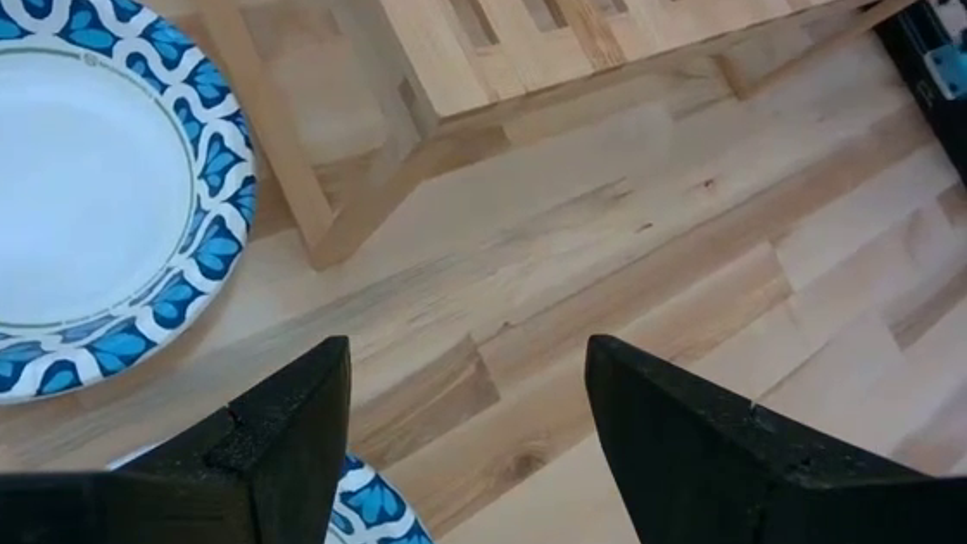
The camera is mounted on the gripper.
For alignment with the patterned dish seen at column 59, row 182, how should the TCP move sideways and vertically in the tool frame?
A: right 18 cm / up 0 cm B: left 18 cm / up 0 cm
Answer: B
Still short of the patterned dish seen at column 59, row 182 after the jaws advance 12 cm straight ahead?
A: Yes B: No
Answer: A
